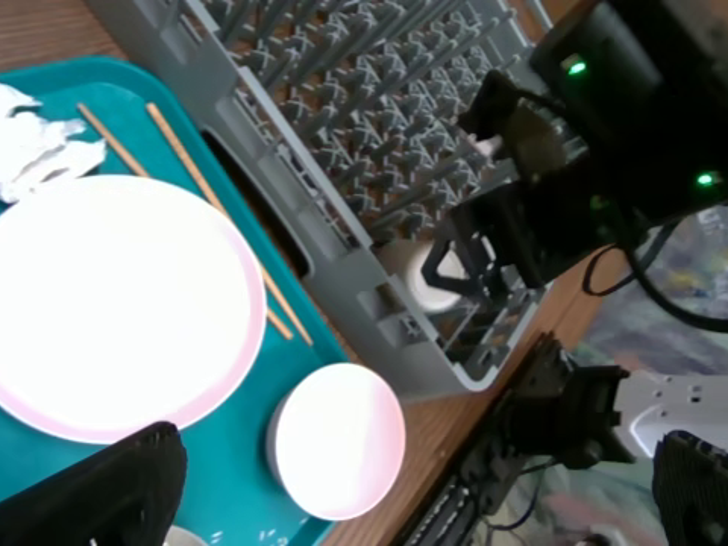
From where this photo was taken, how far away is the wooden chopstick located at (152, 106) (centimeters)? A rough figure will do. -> 40 centimeters
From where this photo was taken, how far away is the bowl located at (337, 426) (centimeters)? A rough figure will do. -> 40 centimeters
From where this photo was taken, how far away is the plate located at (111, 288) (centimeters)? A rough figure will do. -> 35 centimeters
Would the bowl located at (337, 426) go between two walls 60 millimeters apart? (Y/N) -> N
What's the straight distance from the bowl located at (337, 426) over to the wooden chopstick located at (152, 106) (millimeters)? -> 300 millimeters
